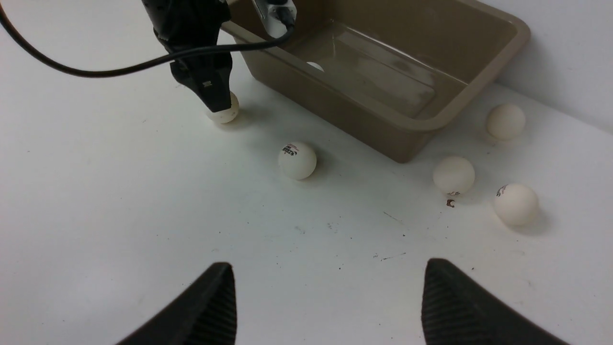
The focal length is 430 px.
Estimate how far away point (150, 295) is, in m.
0.384
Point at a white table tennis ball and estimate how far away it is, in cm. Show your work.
Pixel: (297, 156)
Endpoints: (282, 149), (312, 172)
Size in pixels = sqrt((312 - 282)**2 + (172 - 149)**2) = 38 px
Actual size ~ 3.8 cm
Depth = focal length * actual size / size in pixels = 430 * 3.8 / 38 = 43.0 cm
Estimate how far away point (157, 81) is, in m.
0.558
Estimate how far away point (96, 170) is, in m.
0.469
